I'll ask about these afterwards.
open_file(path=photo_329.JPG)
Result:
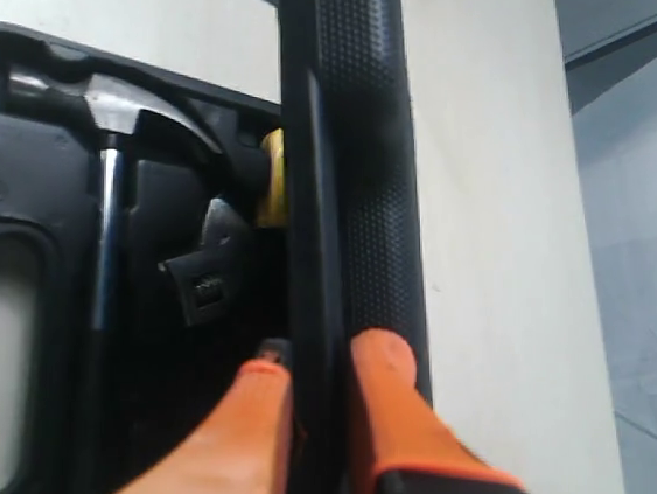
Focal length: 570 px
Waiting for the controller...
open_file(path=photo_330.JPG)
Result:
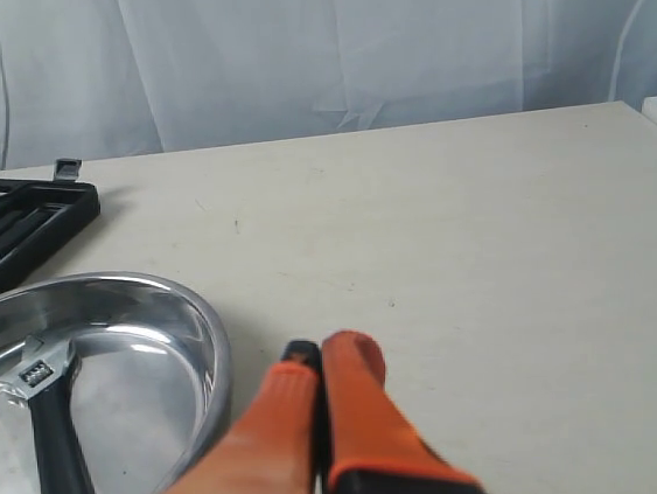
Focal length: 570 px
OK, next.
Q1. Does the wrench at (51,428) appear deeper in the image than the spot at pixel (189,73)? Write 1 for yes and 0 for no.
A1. 0

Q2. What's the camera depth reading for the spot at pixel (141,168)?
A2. about 662 millimeters

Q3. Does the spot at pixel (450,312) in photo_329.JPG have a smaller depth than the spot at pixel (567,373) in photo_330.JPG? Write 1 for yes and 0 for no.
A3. 0

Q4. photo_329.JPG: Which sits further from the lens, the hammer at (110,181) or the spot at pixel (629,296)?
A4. the spot at pixel (629,296)

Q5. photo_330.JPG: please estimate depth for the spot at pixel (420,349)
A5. about 376 millimeters

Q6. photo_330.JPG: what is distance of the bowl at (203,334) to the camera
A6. about 369 millimeters

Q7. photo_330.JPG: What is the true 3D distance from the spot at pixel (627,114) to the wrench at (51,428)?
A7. about 623 millimeters

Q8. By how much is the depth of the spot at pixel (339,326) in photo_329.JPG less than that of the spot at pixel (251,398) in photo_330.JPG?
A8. 243 millimeters

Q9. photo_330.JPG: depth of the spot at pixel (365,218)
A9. about 518 millimeters

